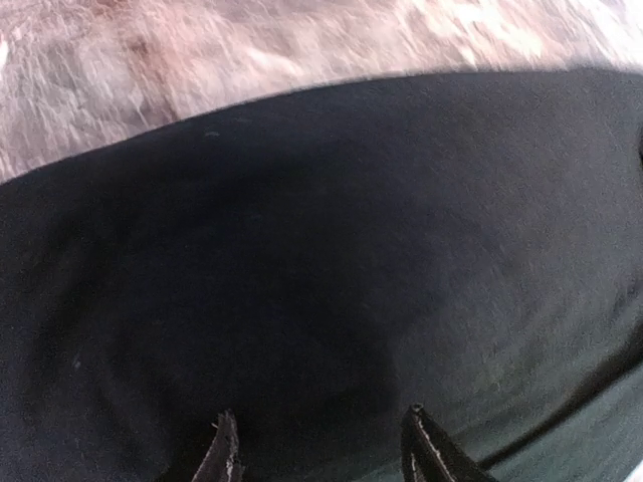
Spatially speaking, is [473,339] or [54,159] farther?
[473,339]

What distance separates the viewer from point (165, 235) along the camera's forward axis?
9.3 cm

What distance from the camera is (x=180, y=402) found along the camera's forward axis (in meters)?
0.090

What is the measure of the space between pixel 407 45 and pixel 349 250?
0.079m

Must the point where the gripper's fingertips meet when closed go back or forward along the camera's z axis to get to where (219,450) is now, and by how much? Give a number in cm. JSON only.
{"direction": "back", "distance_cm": 1.8}

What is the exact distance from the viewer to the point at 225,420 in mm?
85

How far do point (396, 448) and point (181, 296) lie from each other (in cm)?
8.6

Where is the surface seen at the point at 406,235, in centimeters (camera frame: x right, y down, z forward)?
(2.9, -0.2, 10.6)

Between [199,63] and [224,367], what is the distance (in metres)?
0.093

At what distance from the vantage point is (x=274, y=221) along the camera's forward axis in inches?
3.88

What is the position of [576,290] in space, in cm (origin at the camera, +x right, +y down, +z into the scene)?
(11.6, 2.1, 12.0)

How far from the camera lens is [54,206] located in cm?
8.6

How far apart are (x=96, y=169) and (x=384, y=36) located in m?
0.107

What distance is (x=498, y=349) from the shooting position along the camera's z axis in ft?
0.361

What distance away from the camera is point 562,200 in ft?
0.396

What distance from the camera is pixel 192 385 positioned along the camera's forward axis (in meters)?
0.091

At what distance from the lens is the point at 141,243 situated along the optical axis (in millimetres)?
91

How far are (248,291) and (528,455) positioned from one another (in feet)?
0.470

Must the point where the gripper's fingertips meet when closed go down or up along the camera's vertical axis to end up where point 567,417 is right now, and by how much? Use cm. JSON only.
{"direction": "down", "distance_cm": 3.0}

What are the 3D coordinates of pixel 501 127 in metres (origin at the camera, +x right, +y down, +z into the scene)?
(0.074, -0.045, 0.116)

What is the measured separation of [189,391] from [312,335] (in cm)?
4.1

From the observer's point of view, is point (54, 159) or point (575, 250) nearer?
point (54, 159)

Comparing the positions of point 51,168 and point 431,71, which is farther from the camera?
point 431,71

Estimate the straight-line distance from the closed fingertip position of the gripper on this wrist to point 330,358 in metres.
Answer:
0.020

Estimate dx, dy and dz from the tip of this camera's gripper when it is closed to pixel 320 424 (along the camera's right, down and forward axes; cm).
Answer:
(0.0, 0.2, 0.4)
